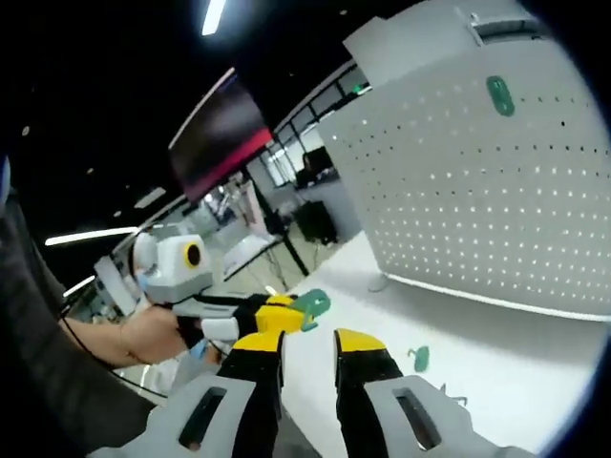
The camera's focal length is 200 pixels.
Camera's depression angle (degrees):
16 degrees
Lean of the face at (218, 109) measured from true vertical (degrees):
1 degree
